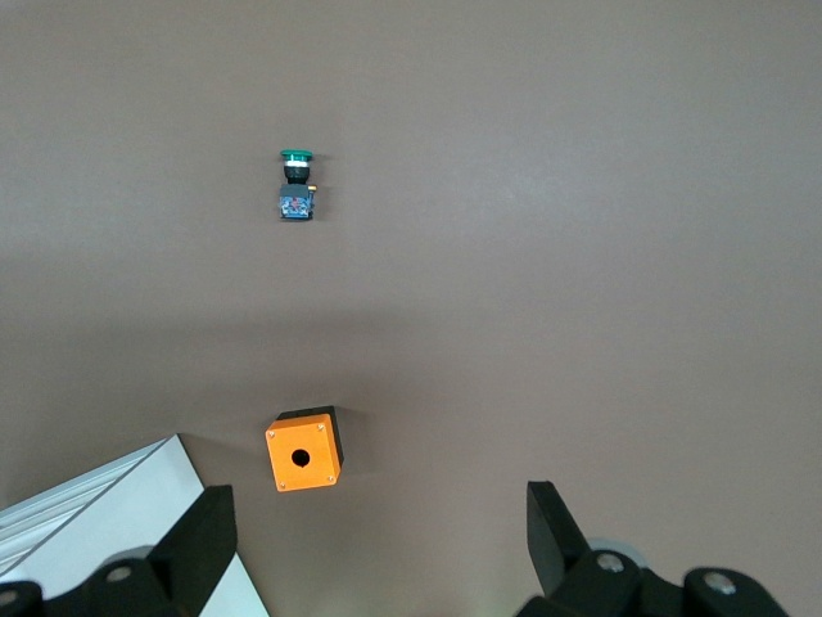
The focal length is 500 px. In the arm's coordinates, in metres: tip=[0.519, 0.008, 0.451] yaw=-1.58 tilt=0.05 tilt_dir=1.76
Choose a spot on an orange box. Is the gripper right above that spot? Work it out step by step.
Orange box: at (303, 437)
Where the gripper would land: (420, 312)
Error right in the image ≈ -0.136 m
Error up in the image ≈ -0.138 m
Image right, in the arm's axes = (cos(yaw), sin(yaw)) = (cos(-1.58), sin(-1.58)) = (-0.009, -1.000)
Image up, in the arm's axes = (-sin(yaw), cos(yaw)) = (1.000, -0.009)
Move = error right × image right + error up × image up = -0.136 × (-0.009, -1.000) + (-0.138) × (1.000, -0.009) = (-0.137, 0.137) m
Goal = tip + move = (0.519, 0.008) + (-0.137, 0.137) = (0.382, 0.145) m
Distance to move = √((-0.137)² + 0.137²) = 0.194 m
Lined up (within 0.02 m)? 0.194 ≥ 0.02, so no
